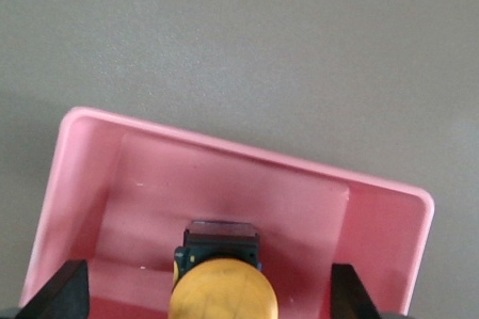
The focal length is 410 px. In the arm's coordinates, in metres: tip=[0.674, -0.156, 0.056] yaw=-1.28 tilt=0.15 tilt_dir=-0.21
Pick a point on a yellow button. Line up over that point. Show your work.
Yellow button: at (222, 303)
Spot straight below the gripper: (213, 273)
Gap right in the picture ~ 0.002 m
Gap up in the picture ~ -0.003 m
Picture right, in the arm's axes = (cos(yaw), sin(yaw)) = (cos(-1.28), sin(-1.28)) = (0.287, -0.958)
Picture up, in the arm's axes = (-sin(yaw), cos(yaw)) = (0.958, 0.287)
Move = gap right * picture right + gap up * picture up = 0.002 * (0.287, -0.958) + (-0.003) * (0.958, 0.287) = (-0.002, -0.003) m
Goal = tip + move = (0.674, -0.156) + (-0.002, -0.003) = (0.672, -0.159) m
Distance to move = sqrt((-0.002)**2 + (-0.003)**2) = 0.004 m
Lined up before moving (within 0.02 m)? 0.004 < 0.02, so yes
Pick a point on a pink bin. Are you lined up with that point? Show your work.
Pink bin: at (129, 180)
Spot straight below the gripper: (213, 273)
Gap right in the picture ~ -0.043 m
Gap up in the picture ~ 0.031 m
Picture right, in the arm's axes = (cos(yaw), sin(yaw)) = (cos(-1.28), sin(-1.28)) = (0.287, -0.958)
Picture up, in the arm's axes = (-sin(yaw), cos(yaw)) = (0.958, 0.287)
Move = gap right * picture right + gap up * picture up = -0.043 * (0.287, -0.958) + 0.031 * (0.958, 0.287) = (0.017, 0.050) m
Goal = tip + move = (0.674, -0.156) + (0.017, 0.050) = (0.691, -0.106) m
Distance to move = sqrt(0.017**2 + 0.050**2) = 0.053 m
Lined up (within 0.02 m)? 0.053 >= 0.02, so no
